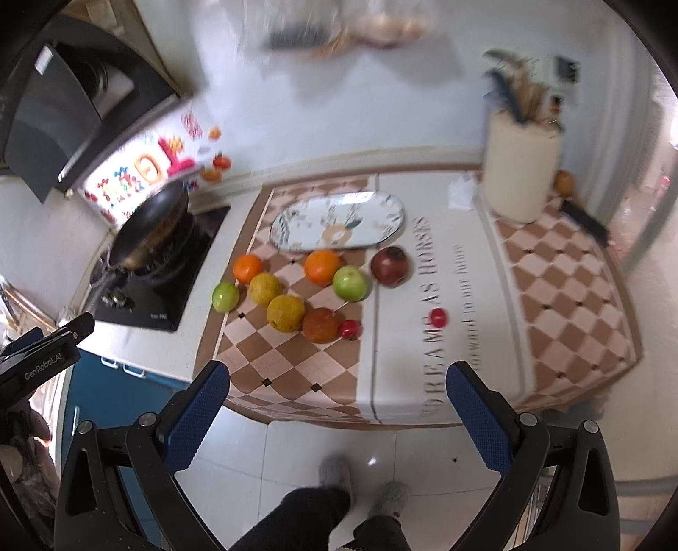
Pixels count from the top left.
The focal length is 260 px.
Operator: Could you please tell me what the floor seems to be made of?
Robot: The floor seems to be made of pale, glossy tiles.
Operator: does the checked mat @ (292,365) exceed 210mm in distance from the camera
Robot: Yep
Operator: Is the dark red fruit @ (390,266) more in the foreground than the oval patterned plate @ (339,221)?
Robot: Yep
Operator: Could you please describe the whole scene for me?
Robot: This is a kitchen seen from above, with a counter covered by a brown and white checked cloth that has printed lettering. Several round fruits in green, yellow, orange and red lie near a patterned plate, and a container of utensils stands on the right. A dark pan sits on a black stove at the left, and two gripper fingers reach in from the bottom.
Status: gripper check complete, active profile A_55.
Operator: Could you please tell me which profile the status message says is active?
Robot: Profile A_55.
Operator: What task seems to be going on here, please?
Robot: Someone seems to be getting ready to pick up or sort the fruit on the counter with a gripper.
